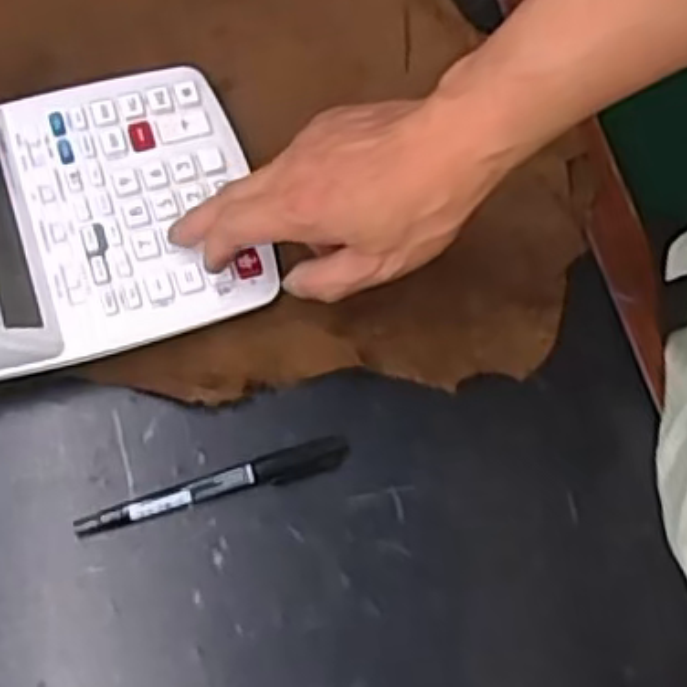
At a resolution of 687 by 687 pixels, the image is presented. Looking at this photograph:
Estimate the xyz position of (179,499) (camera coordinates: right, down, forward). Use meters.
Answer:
(-0.083, 0.077, 0.534)

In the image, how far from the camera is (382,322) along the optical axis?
0.57 m

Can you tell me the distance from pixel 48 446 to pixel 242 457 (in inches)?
3.99

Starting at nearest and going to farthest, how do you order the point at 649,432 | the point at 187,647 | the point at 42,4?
the point at 187,647 → the point at 649,432 → the point at 42,4

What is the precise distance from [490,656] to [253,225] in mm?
230

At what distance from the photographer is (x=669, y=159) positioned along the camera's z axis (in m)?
0.62

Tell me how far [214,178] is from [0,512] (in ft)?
0.68

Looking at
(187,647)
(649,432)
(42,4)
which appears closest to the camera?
(187,647)

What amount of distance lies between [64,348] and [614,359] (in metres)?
0.29

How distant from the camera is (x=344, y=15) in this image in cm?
65.4

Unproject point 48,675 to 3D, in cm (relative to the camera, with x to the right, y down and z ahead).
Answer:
(-14.0, 15.4, 50.5)

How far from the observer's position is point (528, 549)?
0.55m

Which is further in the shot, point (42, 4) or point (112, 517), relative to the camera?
point (42, 4)

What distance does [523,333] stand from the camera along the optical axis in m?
0.58

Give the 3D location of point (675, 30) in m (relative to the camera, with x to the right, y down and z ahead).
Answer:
(0.126, -0.120, 0.403)

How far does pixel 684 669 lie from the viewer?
1.766 feet

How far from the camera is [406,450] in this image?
0.56 metres

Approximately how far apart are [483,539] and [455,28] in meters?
0.31

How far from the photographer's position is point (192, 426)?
0.55 meters

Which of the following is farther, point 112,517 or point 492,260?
point 492,260

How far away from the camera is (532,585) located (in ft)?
1.77

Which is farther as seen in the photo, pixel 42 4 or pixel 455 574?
pixel 42 4

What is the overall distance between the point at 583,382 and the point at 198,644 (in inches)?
9.41
